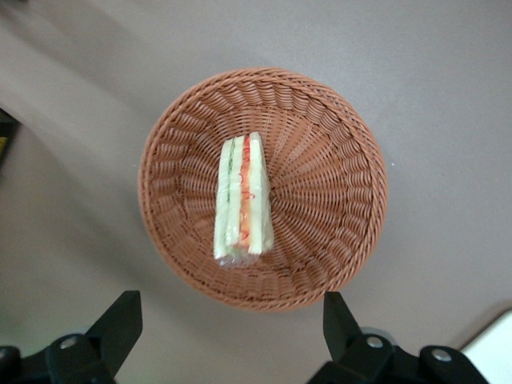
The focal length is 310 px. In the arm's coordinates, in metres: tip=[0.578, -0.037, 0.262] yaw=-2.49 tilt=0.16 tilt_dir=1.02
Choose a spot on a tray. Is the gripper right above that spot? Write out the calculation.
Tray: pixel (493, 351)
Spot straight below the gripper: (270, 205)
Offset right in the picture ≈ 0.296 m
Offset up in the picture ≈ -0.216 m
Picture right, in the arm's axes = (cos(yaw), sin(yaw)) = (cos(-2.49), sin(-2.49)) = (-0.795, -0.606)
Picture up, in the arm's axes = (-sin(yaw), cos(yaw)) = (0.606, -0.795)
Move = offset right × picture right + offset up × picture up = 0.296 × (-0.795, -0.606) + (-0.216) × (0.606, -0.795) = (-0.366, -0.008) m
Target = tip + move = (0.578, -0.037) + (-0.366, -0.008) = (0.212, -0.045) m
Length of the move = √((-0.366)² + (-0.008)²) = 0.366 m
Lined up (within 0.02 m)? 0.366 ≥ 0.02, so no
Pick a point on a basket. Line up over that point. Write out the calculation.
Basket: pixel (320, 160)
Spot straight below the gripper: (270, 205)
Offset right in the picture ≈ 0.056 m
Offset up in the picture ≈ 0.044 m
Picture right, in the arm's axes = (cos(yaw), sin(yaw)) = (cos(-2.49), sin(-2.49)) = (-0.795, -0.606)
Picture up, in the arm's axes = (-sin(yaw), cos(yaw)) = (0.606, -0.795)
Move = offset right × picture right + offset up × picture up = 0.056 × (-0.795, -0.606) + 0.044 × (0.606, -0.795) = (-0.018, -0.069) m
Target = tip + move = (0.578, -0.037) + (-0.018, -0.069) = (0.560, -0.106) m
Length of the move = √((-0.018)² + (-0.069)²) = 0.071 m
Already lined up (within 0.02 m)? 0.071 ≥ 0.02, so no
